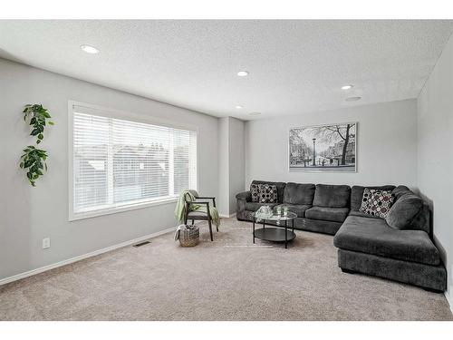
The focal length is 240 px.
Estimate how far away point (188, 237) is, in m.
3.553
